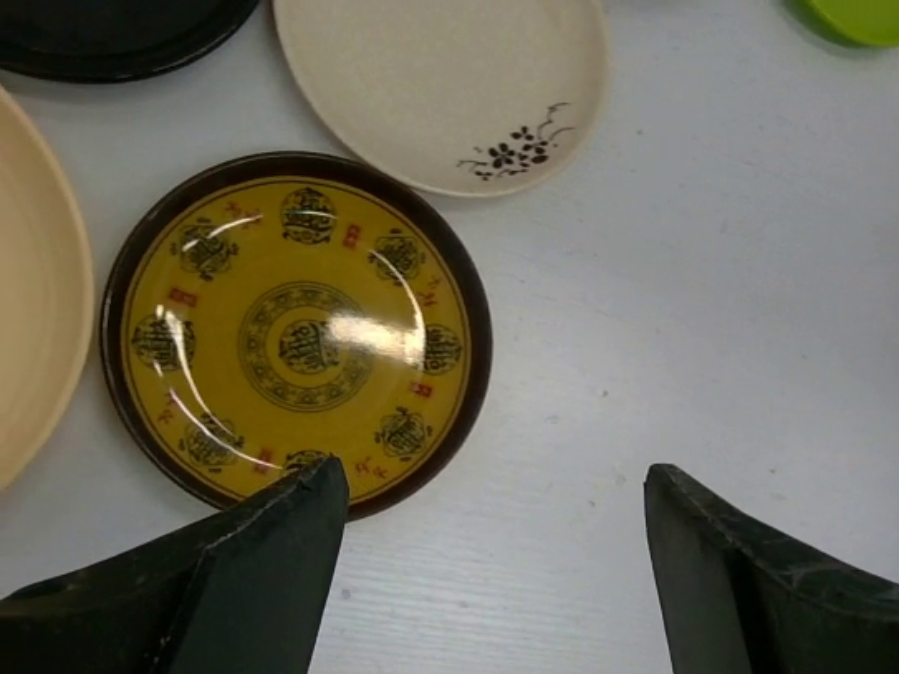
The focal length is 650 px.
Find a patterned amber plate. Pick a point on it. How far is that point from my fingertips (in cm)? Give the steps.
Where the fingertips would meet: at (492, 477), depth ≈ 14.9 cm
Patterned amber plate: at (293, 307), depth ≈ 27.1 cm
Ahead = object depth - fingertip depth = 27.1 - 14.9 = 12.2 cm
Right of the fingertips ≈ -8.7 cm
Down from the fingertips ≈ -5.7 cm
Distance = √(ahead² + right² + down²) = √(12.2² + (-8.7)² + (-5.7)²) = 16.0 cm
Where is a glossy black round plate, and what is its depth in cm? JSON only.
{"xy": [52, 40], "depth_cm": 23.2}
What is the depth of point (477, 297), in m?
0.289
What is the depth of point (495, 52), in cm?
30.3
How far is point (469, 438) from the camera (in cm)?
30.2
